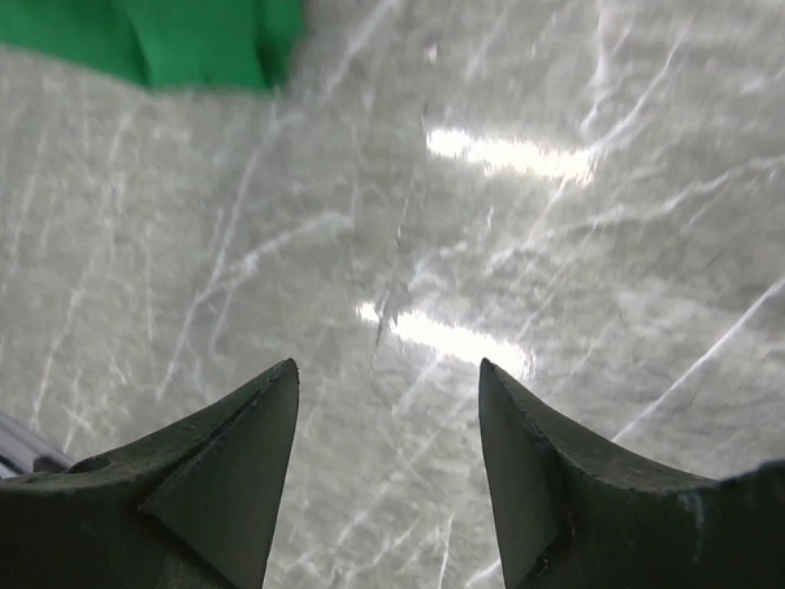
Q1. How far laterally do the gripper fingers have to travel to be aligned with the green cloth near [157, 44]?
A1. Estimate: 15.9 cm left.

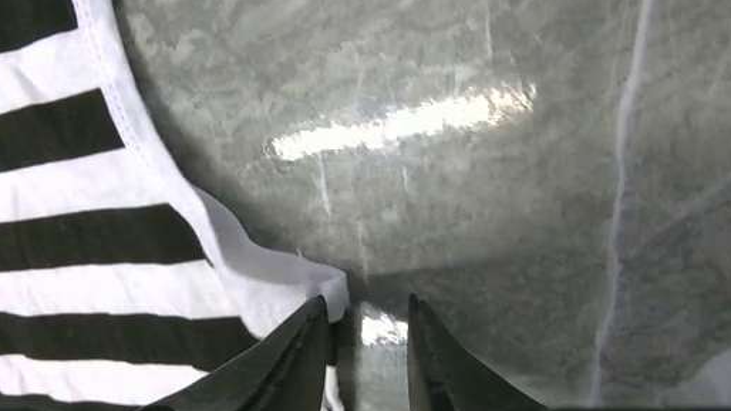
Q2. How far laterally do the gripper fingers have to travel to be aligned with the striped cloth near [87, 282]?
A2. Estimate: 10.4 cm left.

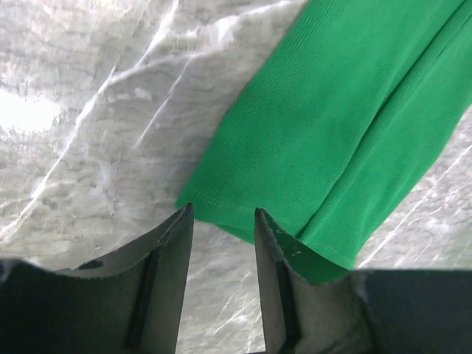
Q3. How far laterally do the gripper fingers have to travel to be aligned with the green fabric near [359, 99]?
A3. Estimate: 8.8 cm right.

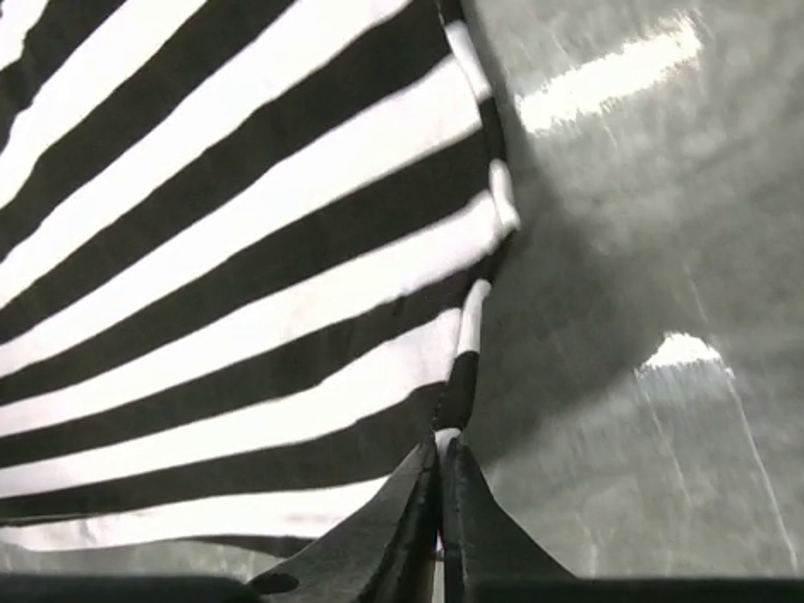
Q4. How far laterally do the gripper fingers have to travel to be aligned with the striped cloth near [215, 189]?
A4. Estimate: 8.8 cm left.

